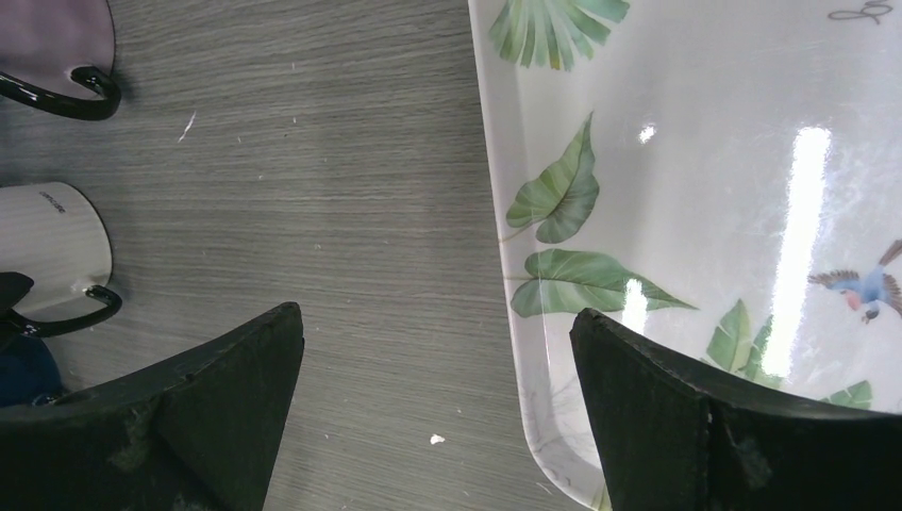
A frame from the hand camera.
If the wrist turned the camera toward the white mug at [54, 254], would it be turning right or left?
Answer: Left.
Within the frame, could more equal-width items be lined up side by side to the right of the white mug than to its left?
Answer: Yes.
